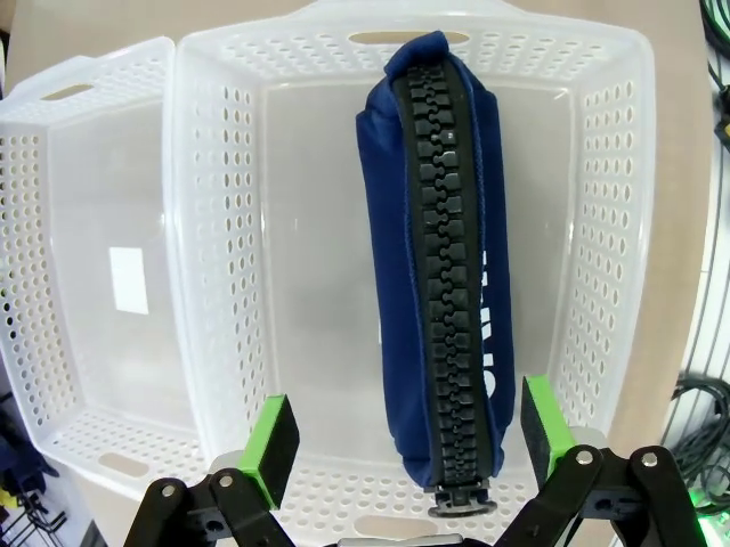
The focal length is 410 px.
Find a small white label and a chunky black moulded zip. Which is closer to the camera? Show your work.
Small white label: pixel (128, 267), depth ≈ 27.6 cm
Chunky black moulded zip: pixel (431, 94), depth ≈ 13.6 cm
Compare the depths: 13.6 < 27.6
Closer: chunky black moulded zip
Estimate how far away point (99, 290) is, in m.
0.287
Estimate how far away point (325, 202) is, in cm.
24.0
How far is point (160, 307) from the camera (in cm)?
27.9
